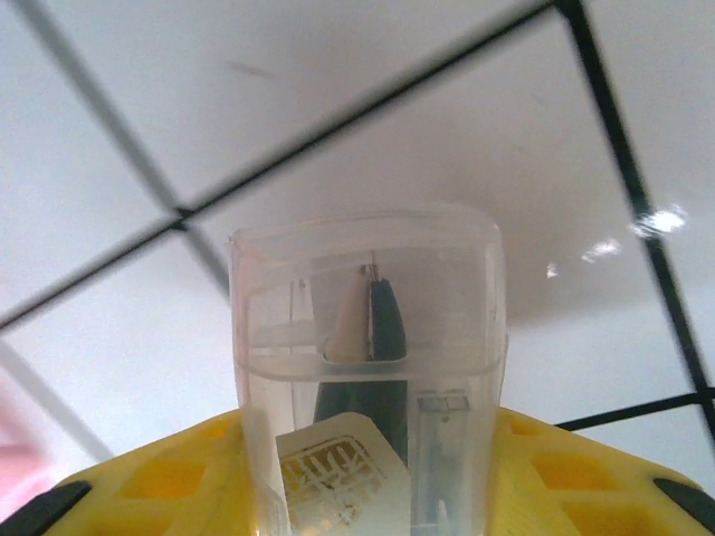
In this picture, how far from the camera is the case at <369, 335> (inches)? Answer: 3.1 in
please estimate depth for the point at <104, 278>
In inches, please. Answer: 5.1 in
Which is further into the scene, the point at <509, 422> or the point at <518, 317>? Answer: the point at <518, 317>
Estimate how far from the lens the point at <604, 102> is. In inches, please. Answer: 3.3 in
